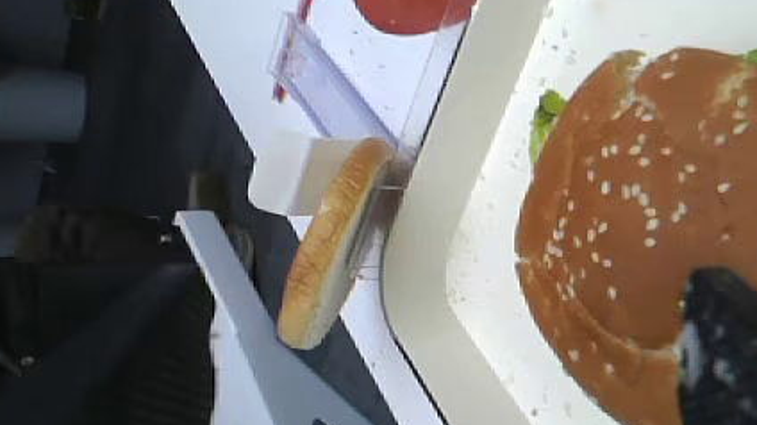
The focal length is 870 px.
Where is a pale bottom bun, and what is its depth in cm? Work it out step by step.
Position in the image: (322, 275)
Endpoints: (298, 347), (366, 140)
Span in pixels = √((366 - 298)² + (347 - 140)²) = 218 px
True span ≈ 8.0 cm
Distance = focal length × true span / span in pixels = 870 × 8.0 / 218 = 31.9 cm
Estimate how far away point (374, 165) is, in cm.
32.8
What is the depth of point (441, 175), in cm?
33.1
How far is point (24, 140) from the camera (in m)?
3.509
